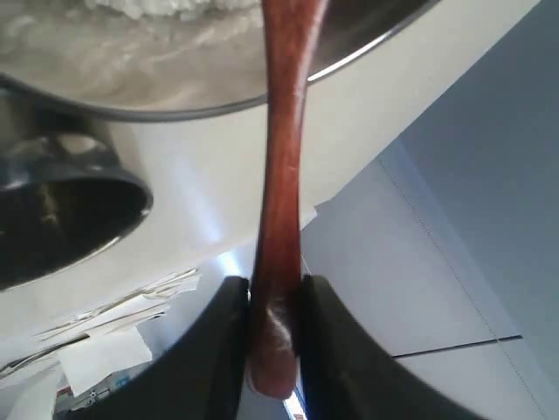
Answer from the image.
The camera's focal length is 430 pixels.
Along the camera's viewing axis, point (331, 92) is 31.2 cm out.
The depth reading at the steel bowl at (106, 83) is 9.7 cm.
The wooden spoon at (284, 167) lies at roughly 10.1 cm from the camera.
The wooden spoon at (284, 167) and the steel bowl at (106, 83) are 4.4 cm apart.
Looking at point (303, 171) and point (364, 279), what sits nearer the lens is point (303, 171).
